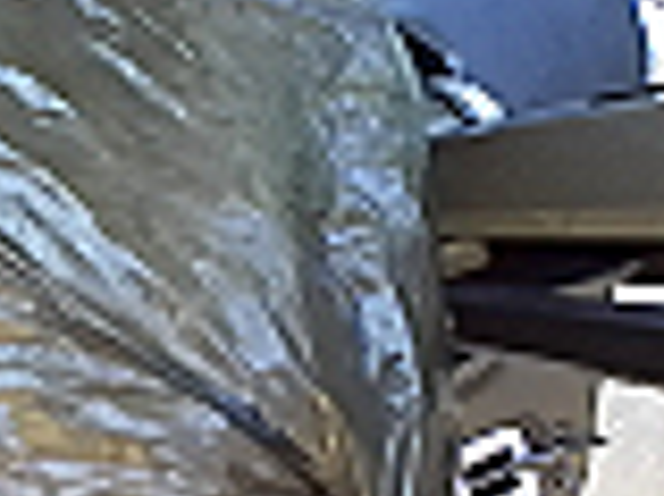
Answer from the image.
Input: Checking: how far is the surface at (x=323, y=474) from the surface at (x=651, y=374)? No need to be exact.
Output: Roughly 13cm.
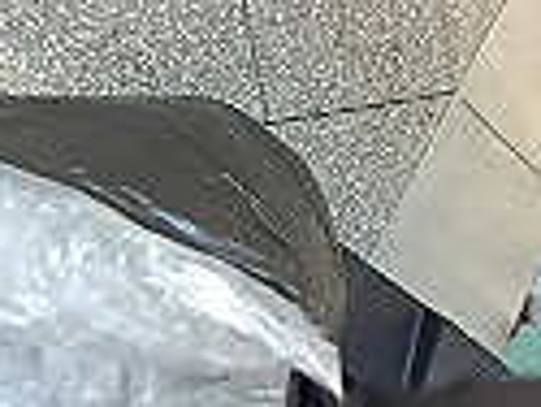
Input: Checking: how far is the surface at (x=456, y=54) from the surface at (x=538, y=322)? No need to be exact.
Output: Roughly 90cm.
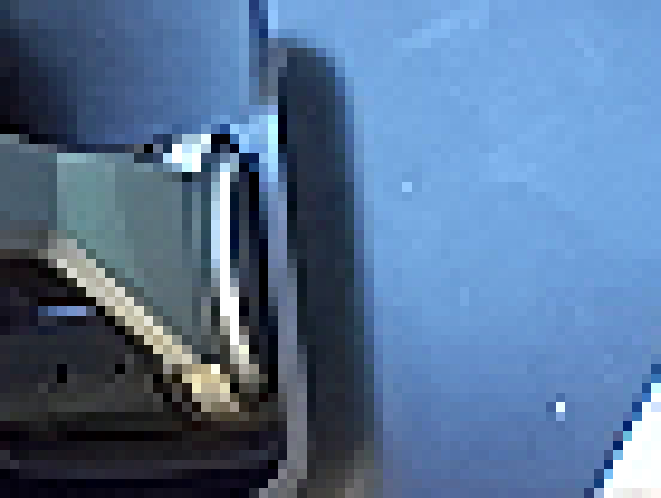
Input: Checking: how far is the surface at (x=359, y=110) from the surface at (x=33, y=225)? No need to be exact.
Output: Roughly 20cm.
